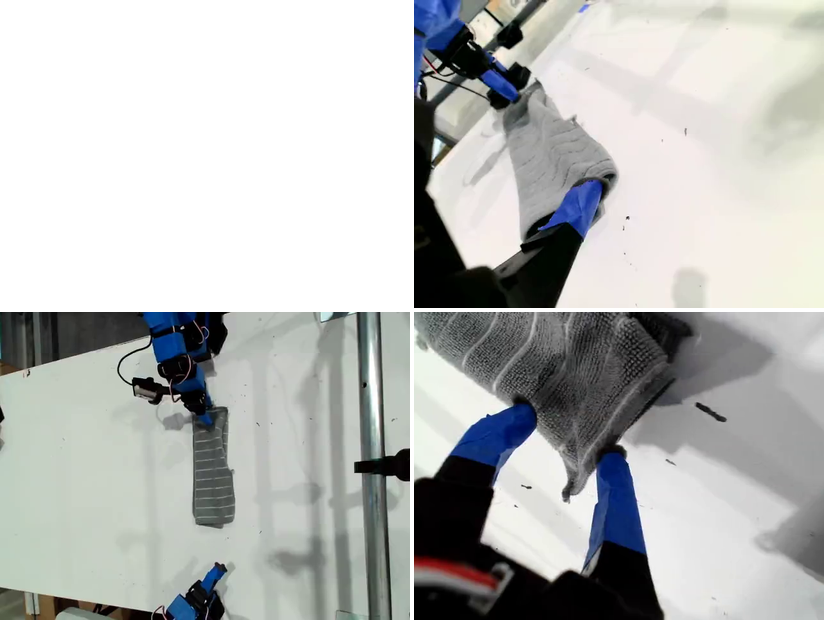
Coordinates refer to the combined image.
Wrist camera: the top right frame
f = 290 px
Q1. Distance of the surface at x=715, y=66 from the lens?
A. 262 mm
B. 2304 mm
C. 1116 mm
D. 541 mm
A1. A

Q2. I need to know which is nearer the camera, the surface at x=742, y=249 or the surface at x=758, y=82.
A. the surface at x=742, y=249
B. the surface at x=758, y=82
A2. A

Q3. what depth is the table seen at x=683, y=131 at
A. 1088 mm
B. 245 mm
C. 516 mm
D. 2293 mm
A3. B

